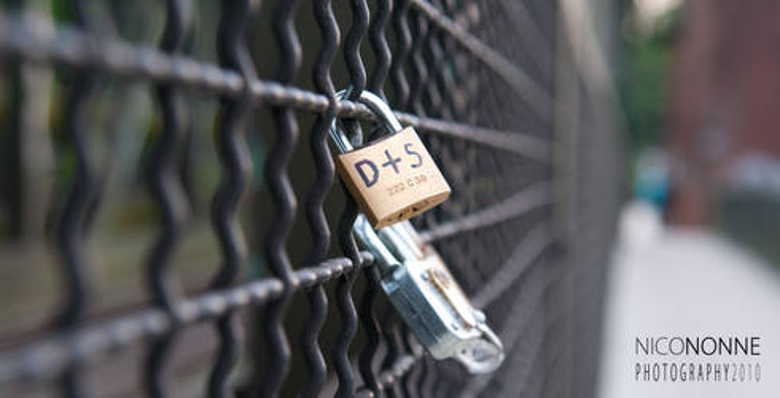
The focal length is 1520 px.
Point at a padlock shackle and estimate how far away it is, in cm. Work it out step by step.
Pixel: (374, 109)
Edges: (331, 136), (389, 105)
Size in pixels = √((389 - 331)² + (136 - 105)²) = 66 px
True size ≈ 2.9 cm
Distance = focal length × true size / size in pixels = 1520 × 2.9 / 66 = 66.8 cm
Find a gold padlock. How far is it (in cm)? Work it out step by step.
Pixel: (389, 169)
Edges: (339, 93), (417, 214)
Size in pixels = √((417 - 339)² + (214 - 93)²) = 144 px
True size ≈ 6.1 cm
Distance = focal length × true size / size in pixels = 1520 × 6.1 / 144 = 64.4 cm
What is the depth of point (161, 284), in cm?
49.9
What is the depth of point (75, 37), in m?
0.448
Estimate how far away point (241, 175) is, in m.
0.553
